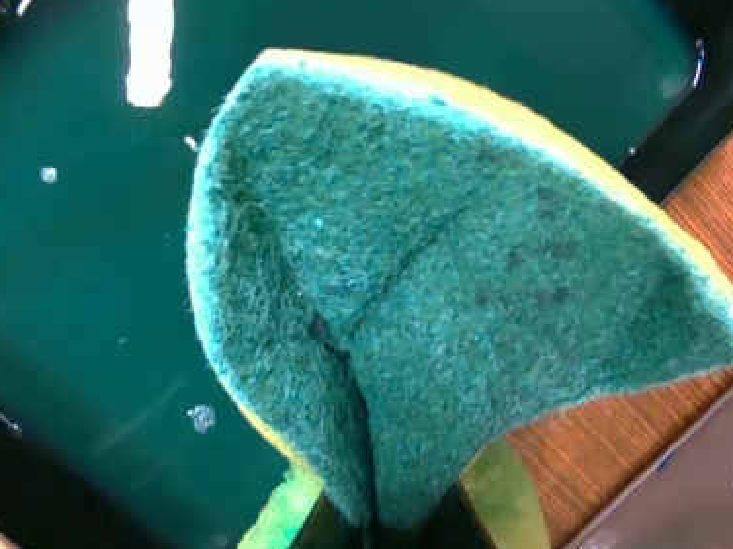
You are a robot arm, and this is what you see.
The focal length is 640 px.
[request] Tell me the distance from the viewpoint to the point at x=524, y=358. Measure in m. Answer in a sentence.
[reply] The z-distance from the camera to the point at x=524, y=358 is 0.079 m.
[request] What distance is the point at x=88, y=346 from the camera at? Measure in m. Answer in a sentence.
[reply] From the viewpoint of this photo, the point at x=88, y=346 is 0.209 m away.
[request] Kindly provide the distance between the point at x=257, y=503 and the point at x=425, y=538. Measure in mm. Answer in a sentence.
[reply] Measured point to point, the point at x=257, y=503 and the point at x=425, y=538 are 155 mm apart.
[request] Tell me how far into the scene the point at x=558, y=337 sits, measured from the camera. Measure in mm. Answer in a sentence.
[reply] Measured from the camera, the point at x=558, y=337 is 78 mm away.
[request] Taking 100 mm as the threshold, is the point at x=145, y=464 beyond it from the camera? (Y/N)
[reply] Y
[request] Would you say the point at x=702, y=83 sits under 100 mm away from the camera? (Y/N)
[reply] N
